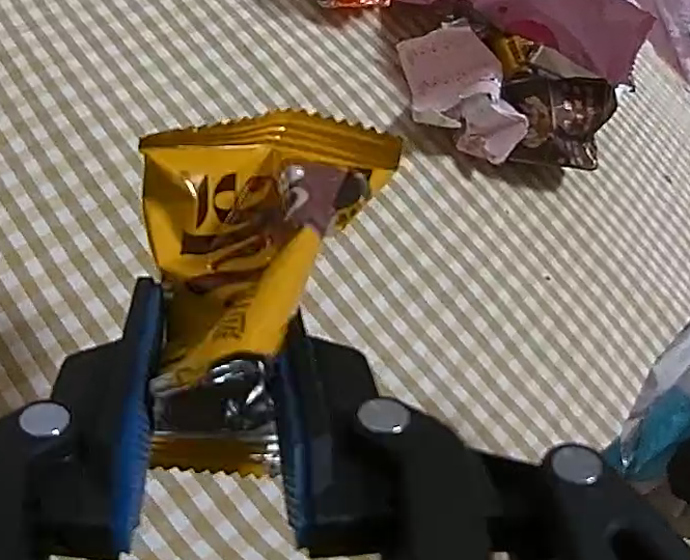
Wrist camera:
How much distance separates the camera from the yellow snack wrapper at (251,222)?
0.109 metres
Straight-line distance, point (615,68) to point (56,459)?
0.282 metres
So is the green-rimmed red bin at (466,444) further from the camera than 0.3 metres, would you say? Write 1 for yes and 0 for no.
No green-rimmed red bin in view
